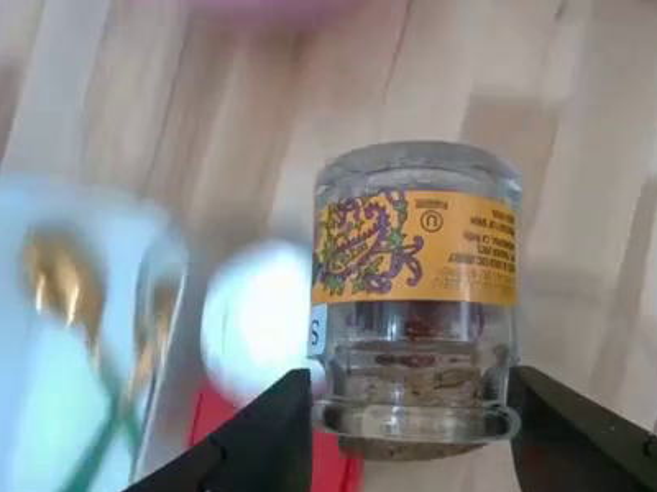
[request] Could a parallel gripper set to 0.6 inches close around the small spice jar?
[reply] nope
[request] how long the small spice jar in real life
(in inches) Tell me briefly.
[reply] close to 2.2 inches
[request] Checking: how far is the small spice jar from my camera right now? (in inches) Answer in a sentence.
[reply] The small spice jar sits about 3.4 inches away.
